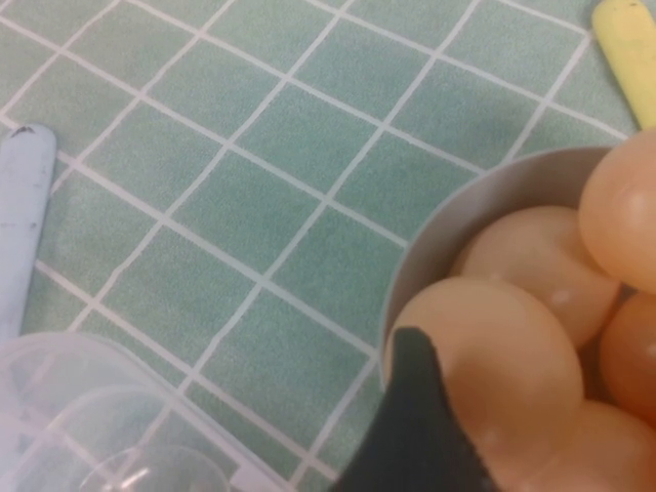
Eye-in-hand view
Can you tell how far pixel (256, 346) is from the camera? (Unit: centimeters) 20.3 centimetres.
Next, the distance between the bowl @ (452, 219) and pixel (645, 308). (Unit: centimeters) 5.5 centimetres.
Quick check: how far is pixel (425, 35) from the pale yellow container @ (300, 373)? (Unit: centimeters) I don't see any pale yellow container in this image.
